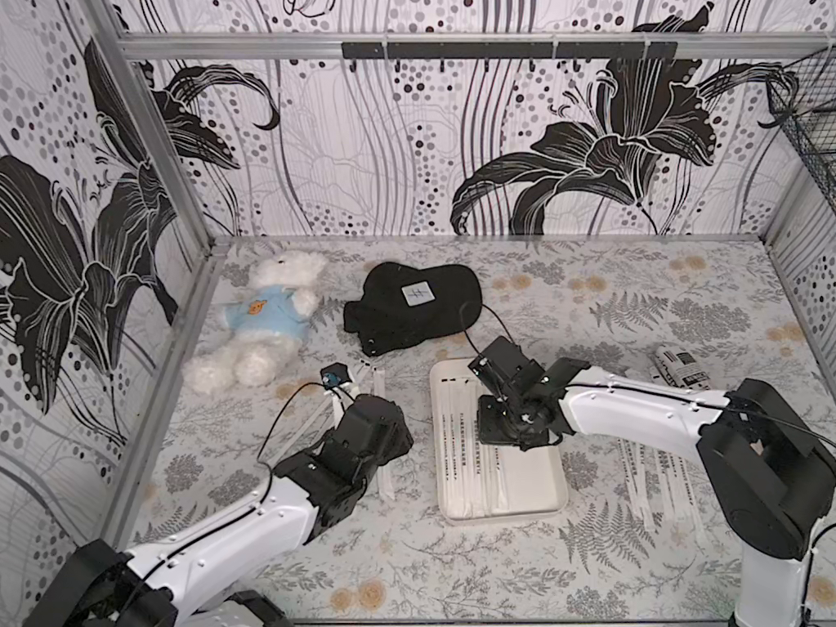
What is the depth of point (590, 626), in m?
0.788
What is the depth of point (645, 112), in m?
1.067
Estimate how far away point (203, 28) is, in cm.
93.4
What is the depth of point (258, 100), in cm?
103.5
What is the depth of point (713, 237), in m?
1.271
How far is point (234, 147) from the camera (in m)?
1.108
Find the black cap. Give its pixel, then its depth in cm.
(399, 306), 108.7 cm
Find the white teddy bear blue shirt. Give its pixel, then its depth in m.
(263, 339), 1.002 m
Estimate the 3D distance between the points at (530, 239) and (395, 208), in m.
0.294
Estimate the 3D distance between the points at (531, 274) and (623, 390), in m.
0.592
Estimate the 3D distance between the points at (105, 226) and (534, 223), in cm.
78.5
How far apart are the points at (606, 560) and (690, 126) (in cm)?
75.1
